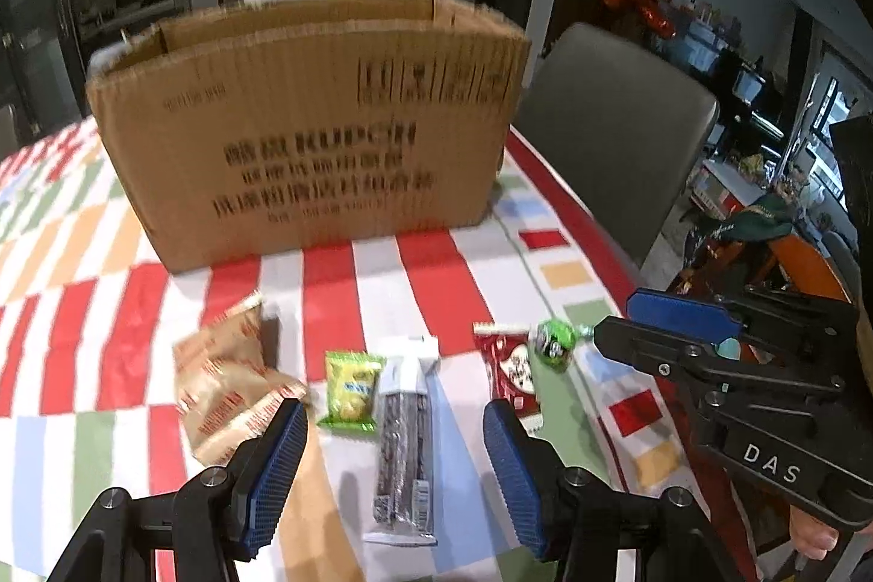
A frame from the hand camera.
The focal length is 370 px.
In the camera image, which way should you move to go from the round green candy seen at column 553, row 341 toward the yellow-green packet seen at column 352, row 390, right or left?
A. left B. right
-> A
Would a person facing the camera see the brown packet seen at column 225, row 384 to the left of the long dark bar?
A. yes B. no
-> B
Is this statement false or true: the red packet seen at column 511, row 378 is not to the right of the brown packet seen at column 225, row 384?
A. false B. true
-> A
Looking at this photo, which side of the round green candy seen at column 553, row 341 holds the long dark bar, right or left?
A. right B. left
-> B
